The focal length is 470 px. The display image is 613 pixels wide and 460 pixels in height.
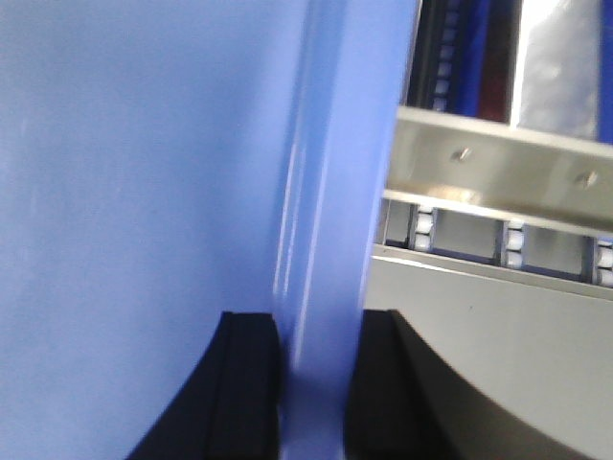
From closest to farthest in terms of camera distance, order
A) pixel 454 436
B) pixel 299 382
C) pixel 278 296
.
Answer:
pixel 454 436 < pixel 299 382 < pixel 278 296

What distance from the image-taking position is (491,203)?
0.250 metres

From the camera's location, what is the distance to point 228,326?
0.104 metres

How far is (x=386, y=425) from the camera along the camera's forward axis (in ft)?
0.249

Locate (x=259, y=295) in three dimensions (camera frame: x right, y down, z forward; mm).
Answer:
(-17, 30, 175)

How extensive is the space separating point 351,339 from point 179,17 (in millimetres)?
145

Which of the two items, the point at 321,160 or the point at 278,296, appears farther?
the point at 278,296

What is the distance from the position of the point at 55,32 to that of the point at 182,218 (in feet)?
0.284

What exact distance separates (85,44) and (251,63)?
0.205ft

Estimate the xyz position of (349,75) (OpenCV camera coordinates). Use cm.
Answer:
(1.0, -3.0, 10.4)

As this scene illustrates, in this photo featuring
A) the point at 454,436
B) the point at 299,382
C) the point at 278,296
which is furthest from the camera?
the point at 278,296

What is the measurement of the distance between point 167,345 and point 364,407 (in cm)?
11.1

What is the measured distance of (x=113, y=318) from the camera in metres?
0.172

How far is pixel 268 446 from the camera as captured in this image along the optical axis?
0.071m

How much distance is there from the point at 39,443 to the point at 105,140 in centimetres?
11.0

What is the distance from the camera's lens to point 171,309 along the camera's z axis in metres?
0.173

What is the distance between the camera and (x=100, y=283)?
17.3 centimetres

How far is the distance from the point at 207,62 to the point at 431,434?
0.504 feet

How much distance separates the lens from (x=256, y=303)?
17.4 cm

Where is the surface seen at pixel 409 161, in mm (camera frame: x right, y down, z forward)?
(49, -25, 222)

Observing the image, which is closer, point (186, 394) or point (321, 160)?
point (186, 394)

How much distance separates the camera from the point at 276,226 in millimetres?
178

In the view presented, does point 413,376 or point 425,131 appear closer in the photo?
point 413,376
